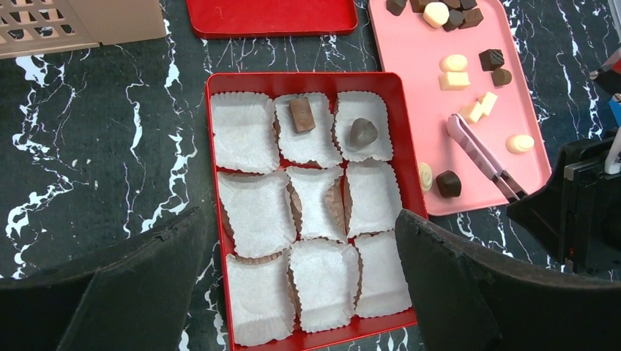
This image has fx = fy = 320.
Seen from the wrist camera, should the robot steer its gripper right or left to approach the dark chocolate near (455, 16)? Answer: right
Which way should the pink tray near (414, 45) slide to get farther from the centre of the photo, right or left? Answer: right
